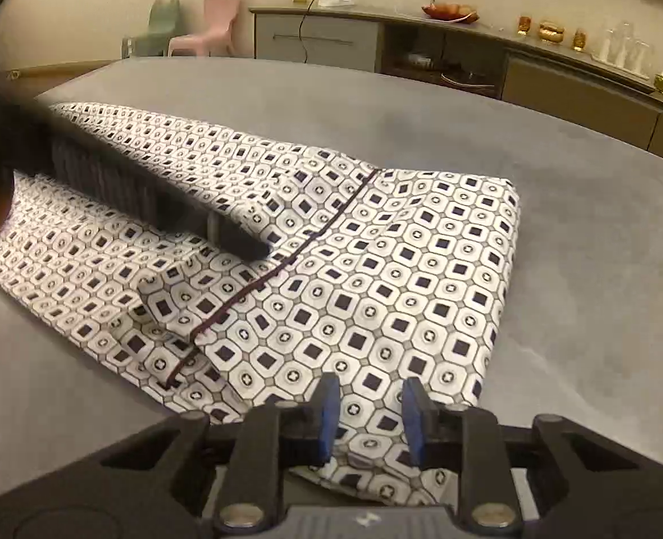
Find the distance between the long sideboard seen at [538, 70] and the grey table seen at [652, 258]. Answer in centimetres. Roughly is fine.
136cm.
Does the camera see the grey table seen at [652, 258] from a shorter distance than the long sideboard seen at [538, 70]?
Yes.
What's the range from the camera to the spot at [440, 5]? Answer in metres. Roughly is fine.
1.56m.
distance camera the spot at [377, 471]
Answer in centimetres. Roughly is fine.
13cm.
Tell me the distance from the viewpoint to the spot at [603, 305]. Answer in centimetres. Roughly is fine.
24cm.
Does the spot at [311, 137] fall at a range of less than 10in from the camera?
No.
